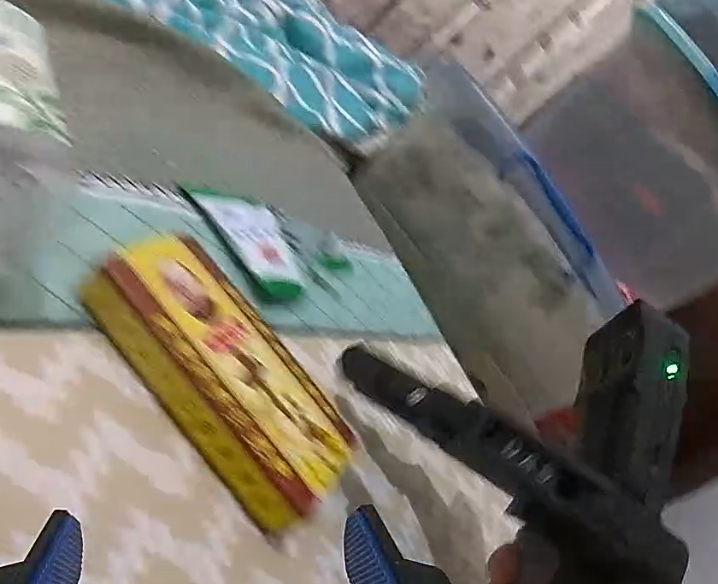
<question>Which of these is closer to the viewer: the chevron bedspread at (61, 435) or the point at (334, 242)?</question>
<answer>The chevron bedspread at (61, 435)</answer>
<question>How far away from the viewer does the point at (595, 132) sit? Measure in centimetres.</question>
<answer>61.5 centimetres</answer>
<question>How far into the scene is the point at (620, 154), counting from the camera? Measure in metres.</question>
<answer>0.604 metres</answer>
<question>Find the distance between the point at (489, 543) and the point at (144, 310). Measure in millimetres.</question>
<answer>286 millimetres</answer>
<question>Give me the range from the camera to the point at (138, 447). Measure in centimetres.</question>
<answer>16.2 centimetres</answer>
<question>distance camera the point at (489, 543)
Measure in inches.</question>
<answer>13.1 inches</answer>
